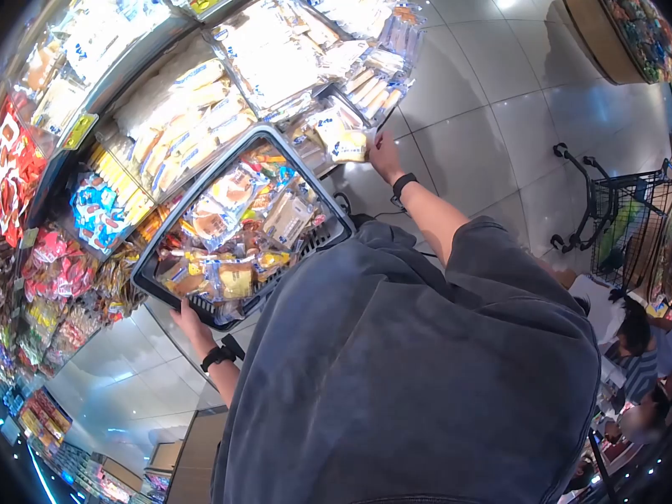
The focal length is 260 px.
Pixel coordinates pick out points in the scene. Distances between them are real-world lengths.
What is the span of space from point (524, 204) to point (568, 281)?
2.343ft

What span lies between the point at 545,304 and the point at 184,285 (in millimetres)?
695

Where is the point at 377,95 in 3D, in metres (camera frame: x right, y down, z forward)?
(0.108, -0.427, 0.607)

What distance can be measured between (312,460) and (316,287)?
0.226m

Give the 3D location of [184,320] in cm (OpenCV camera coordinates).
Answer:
(-34.8, 15.7, 50.6)

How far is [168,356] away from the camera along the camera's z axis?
1603mm

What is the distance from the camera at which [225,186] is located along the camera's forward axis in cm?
49.1

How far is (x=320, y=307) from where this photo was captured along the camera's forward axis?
0.321 meters

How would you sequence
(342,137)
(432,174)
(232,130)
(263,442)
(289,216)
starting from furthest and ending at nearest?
(432,174) > (342,137) > (289,216) > (232,130) > (263,442)

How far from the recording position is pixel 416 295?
29.3cm

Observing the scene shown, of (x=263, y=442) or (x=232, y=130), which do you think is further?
(x=232, y=130)

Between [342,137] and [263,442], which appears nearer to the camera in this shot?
[263,442]

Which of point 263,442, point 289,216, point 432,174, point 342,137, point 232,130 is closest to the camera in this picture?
point 263,442

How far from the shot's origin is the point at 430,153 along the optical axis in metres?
1.299

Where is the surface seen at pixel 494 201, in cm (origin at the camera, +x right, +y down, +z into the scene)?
(97.5, -31.5, 136.1)

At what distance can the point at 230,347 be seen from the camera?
1.706 ft

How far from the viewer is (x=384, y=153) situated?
0.566 meters

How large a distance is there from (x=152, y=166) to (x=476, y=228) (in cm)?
61.6

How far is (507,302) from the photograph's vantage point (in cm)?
17.4

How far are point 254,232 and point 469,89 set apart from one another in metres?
1.504

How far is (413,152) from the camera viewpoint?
4.377 ft

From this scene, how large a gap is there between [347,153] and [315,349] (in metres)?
0.532
